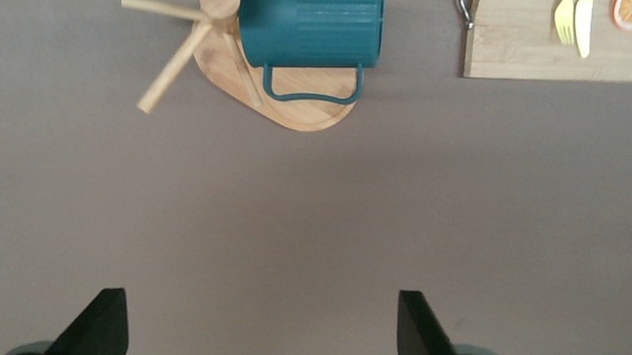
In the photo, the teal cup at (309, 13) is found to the right of the gripper.
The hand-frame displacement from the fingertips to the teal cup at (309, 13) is 0.023 m to the right, 0.139 m up and 0.169 m forward.
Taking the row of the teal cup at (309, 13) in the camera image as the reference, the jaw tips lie below it.
